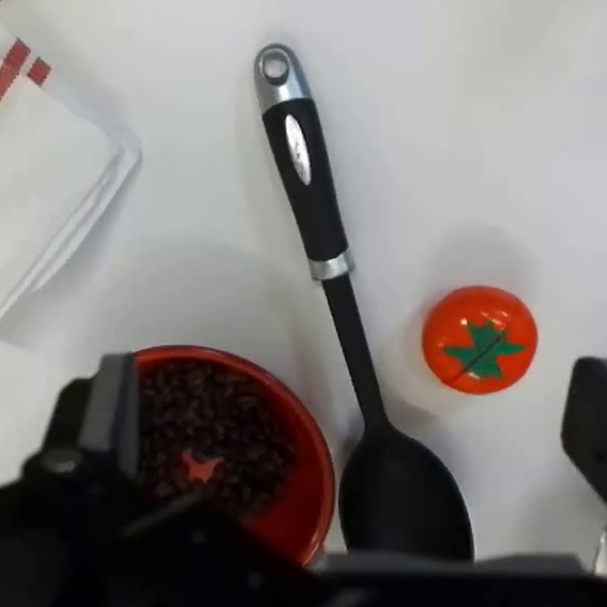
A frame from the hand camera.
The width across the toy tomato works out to 58 mm.
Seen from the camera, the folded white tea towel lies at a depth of 440 mm.
